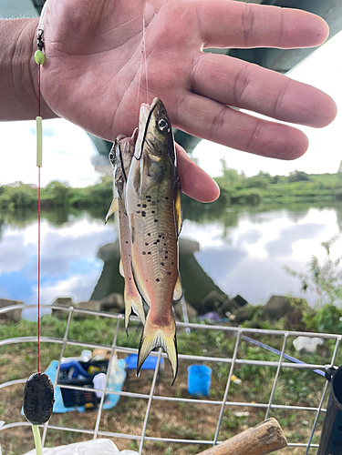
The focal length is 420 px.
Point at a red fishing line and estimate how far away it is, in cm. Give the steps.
Pixel: (39, 239)
Endpoints: (36, 368), (39, 65)
Size in the image = sqrt((39 - 36)^2 + (368 - 65)^2) = 303 px
Physical size ≈ 22.0 cm
Depth = focal length * physical size / size in the image = 420 * 22.0 / 303 = 30.5 cm
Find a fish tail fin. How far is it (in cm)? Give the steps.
Pixel: (159, 341)
Endpoints: (149, 313), (172, 383)
Size in the image = sqrt((172 - 149)^2 + (383 - 313)^2) = 74 px
Physical size ≈ 4.3 cm
Depth = focal length * physical size / size in the image = 420 * 4.3 / 74 = 24.4 cm
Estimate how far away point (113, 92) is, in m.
0.286
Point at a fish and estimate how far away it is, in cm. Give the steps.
Pixel: (156, 229)
Endpoints: (153, 101), (172, 382)
Size in the image = sqrt((172 - 153)^2 + (382 - 101)^2) = 282 px
Physical size ≈ 16.3 cm
Depth = focal length * physical size / size in the image = 420 * 16.3 / 282 = 24.3 cm
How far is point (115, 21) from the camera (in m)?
0.289
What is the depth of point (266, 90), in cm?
25.8
